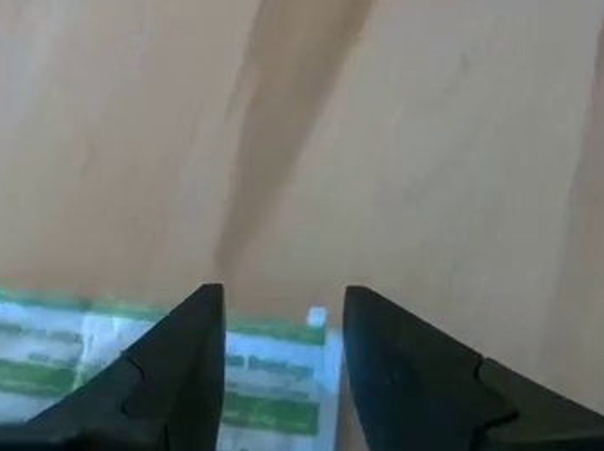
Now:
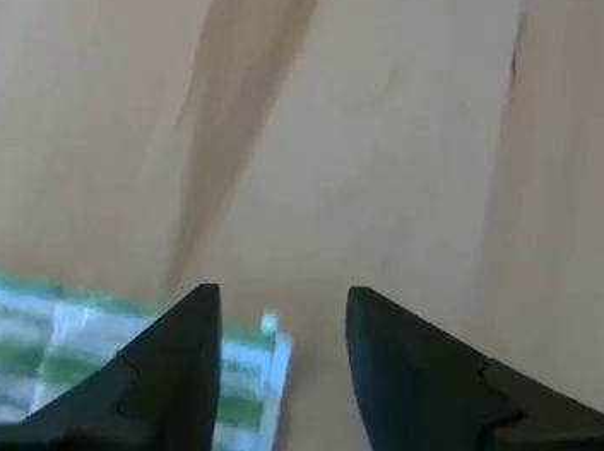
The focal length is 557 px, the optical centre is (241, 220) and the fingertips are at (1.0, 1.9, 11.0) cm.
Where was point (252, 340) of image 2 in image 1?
[299, 340]
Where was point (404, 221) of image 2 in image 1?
[476, 219]
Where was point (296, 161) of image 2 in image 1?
[354, 156]
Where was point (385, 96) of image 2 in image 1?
[455, 90]
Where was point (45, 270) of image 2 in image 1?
[77, 279]
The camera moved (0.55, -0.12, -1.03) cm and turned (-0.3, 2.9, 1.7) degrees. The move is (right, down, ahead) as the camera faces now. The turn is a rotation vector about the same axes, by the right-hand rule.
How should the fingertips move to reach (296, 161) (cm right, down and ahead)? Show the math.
Same point in image 1: (354, 156)
Lens distortion: small
Without the rotation = (354, 156) rotated by (0.3, -2.9, -1.7) degrees = (323, 151)
Shift in x = 323 − 296 = 27 px
Pixels from centre = 323 − 241 = 82 px
Depth = (focal length × move right − pixels from centre × move ahead) ÷ shift = (557 × 0.55 − 82 × (-1.03)) ÷ 27 = (306.35 − (-84.46)) ÷ 27 = 390.81 ÷ 27 = 14.5 cm
Right of the camera = (x − centre x) × depth ÷ focal length = (296 − 241) × 14.5 ÷ 557 = 1.4 cm
Down from the camera = (y − centre y) × depth ÷ focal length = (161 − 220) × 14.5 ÷ 557 = -1.5 cm
From the fingertips = (right, down, depth) − fingertips = (1.4, -1.5, 14.5) − (1.0, 1.9, 11.0) = (0.4, -3.4, 3.5) cm
Would the fingertips close on that exact spot? no
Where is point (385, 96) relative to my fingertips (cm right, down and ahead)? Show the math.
Same point in image 1: (455, 90)
Lens distortion: small
Without the rotation = (455, 90) rotated by (0.3, -2.9, -1.7) degrees = (420, 83)
Shift in x = 420 − 385 = 35 px
Pixels from centre = 420 − 241 = 179 px
Depth = (focal length × move right − pixels from centre × move ahead) ÷ shift = (557 × 0.55 − 179 × (-1.03)) ÷ 35 = (306.35 − (-184.37)) ÷ 35 = 490.72 ÷ 35 = 14.0 cm
Right of the camera = (x − centre x) × depth ÷ focal length = (385 − 241) × 14.0 ÷ 557 = 3.6 cm
Down from the camera = (y − centre y) × depth ÷ focal length = (96 − 220) × 14.0 ÷ 557 = -3.1 cm
From the fingertips = (right, down, depth) − fingertips = (3.6, -3.1, 14.0) − (1.0, 1.9, 11.0) = (2.6, -5.0, 3.0) cm
Would the fingertips close on that exact spot? no
